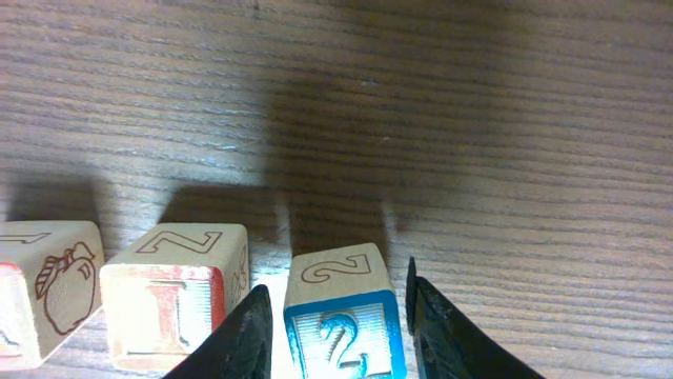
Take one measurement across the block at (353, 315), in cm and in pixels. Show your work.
Real size ~ 2.9 cm
Endpoints: (285, 325), (396, 309)
Apparent size = sqrt((396 - 285)**2 + (325 - 309)**2) = 112 px
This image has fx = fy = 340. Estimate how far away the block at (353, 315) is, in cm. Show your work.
Distance = focal length * real size / apparent size = 340 * 2.9 / 112 = 8.8 cm
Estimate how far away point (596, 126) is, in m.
0.110
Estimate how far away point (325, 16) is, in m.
0.099
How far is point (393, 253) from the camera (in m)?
0.117
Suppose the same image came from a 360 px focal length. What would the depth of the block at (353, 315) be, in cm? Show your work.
Distance = focal length * real size / apparent size = 360 * 2.9 / 112 = 9.3 cm
